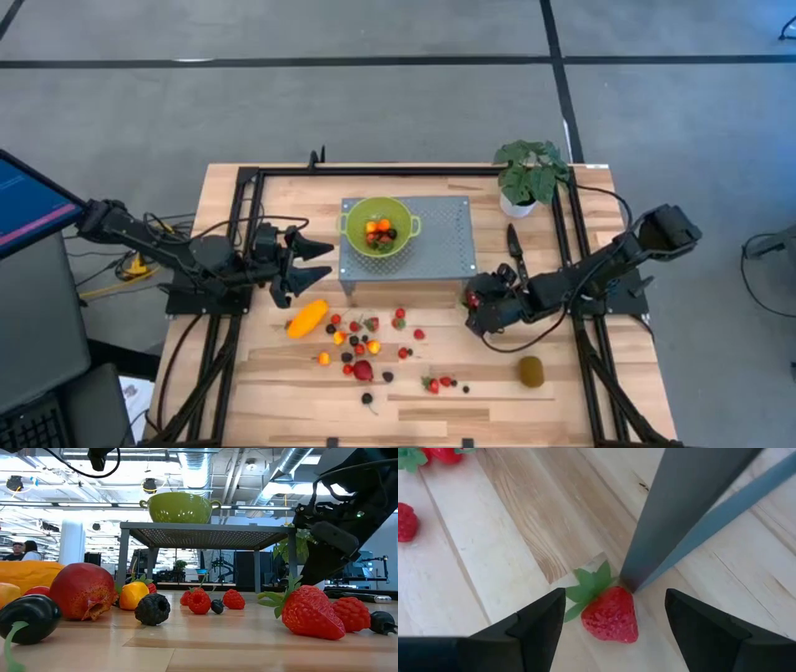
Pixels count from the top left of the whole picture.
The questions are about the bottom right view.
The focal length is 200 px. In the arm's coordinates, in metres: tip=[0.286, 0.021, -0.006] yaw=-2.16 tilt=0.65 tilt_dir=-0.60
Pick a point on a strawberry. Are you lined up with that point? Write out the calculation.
Strawberry: pixel (609, 616)
Going straight down, the gripper lands at: (616, 596)
Gap right in the picture ≈ -0.004 m
Gap up in the picture ≈ -0.011 m
Picture right, in the arm's axes = (cos(yaw), sin(yaw)) = (cos(-2.16), sin(-2.16)) = (-0.556, -0.831)
Picture up, in the arm's axes = (-sin(yaw), cos(yaw)) = (0.831, -0.556)
Move = gap right * picture right + gap up * picture up = -0.004 * (-0.556, -0.831) + (-0.011) * (0.831, -0.556) = (-0.007, 0.009) m
Goal = tip + move = (0.286, 0.021) + (-0.007, 0.009) = (0.279, 0.030) m
Distance to move = sqrt((-0.007)^2 + 0.009^2) = 0.011 m
Lined up (within 0.02 m)? 0.011 < 0.02, so yes
